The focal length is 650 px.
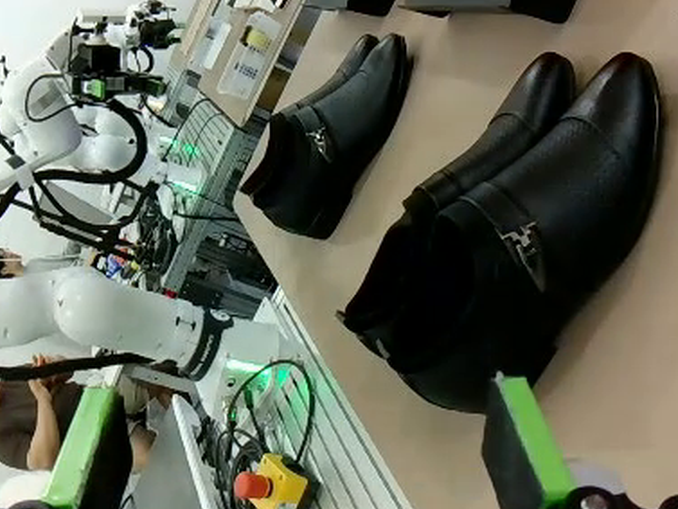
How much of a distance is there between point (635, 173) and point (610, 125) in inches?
1.43

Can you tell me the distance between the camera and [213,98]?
2386mm

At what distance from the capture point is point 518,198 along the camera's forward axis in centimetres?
40.1

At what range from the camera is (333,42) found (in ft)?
3.393

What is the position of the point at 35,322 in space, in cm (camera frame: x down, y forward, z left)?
(10.8, 91.3, 45.9)

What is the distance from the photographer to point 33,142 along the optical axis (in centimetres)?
99.1

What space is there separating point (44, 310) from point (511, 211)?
77.1 cm

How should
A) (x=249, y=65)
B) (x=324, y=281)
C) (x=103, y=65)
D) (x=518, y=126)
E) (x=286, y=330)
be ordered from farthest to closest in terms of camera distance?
(x=249, y=65)
(x=286, y=330)
(x=103, y=65)
(x=324, y=281)
(x=518, y=126)

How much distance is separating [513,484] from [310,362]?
911mm

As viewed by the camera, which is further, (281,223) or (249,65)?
(249,65)

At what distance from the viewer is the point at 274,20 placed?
207.4 centimetres

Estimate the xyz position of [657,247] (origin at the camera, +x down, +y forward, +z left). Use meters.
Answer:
(-0.003, 0.382, -0.203)

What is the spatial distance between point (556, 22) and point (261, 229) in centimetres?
60.5

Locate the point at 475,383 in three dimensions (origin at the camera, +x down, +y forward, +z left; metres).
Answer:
(0.085, 0.415, -0.090)

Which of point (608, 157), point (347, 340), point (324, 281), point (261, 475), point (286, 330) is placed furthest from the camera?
point (286, 330)

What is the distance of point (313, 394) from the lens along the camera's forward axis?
0.976 metres

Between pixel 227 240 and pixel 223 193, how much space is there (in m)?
0.308

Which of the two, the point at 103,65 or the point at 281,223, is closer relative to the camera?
the point at 281,223

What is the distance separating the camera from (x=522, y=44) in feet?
1.894

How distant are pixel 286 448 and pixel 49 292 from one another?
43.8cm

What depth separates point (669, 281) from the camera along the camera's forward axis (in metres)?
0.365

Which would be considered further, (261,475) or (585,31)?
(261,475)

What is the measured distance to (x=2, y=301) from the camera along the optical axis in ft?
2.908
